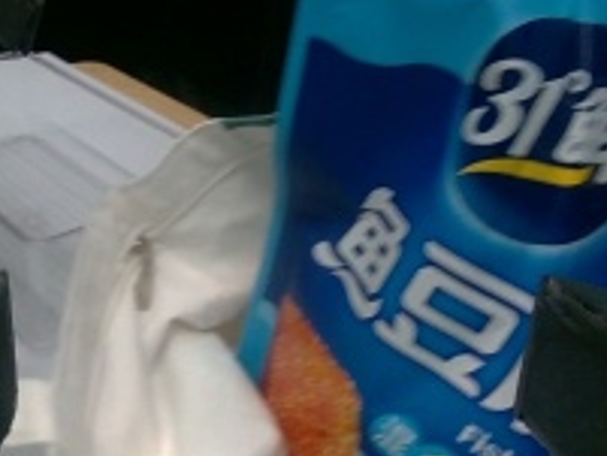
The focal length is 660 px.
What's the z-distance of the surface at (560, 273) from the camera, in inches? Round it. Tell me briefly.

In camera coordinates, the surface at (560, 273) has a depth of 8 inches.

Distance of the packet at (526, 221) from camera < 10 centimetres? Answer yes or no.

no

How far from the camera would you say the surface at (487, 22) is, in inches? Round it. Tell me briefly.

Measured from the camera, the surface at (487, 22) is 8 inches away.

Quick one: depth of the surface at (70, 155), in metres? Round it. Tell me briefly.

Relative to the camera, the surface at (70, 155) sits at a depth of 0.56 metres.

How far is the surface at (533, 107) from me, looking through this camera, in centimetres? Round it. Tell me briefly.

Looking through the camera, the surface at (533, 107) is about 20 centimetres away.

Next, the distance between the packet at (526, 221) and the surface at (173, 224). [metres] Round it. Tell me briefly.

The estimated distance from the surface at (173, 224) to the packet at (526, 221) is 0.17 metres.

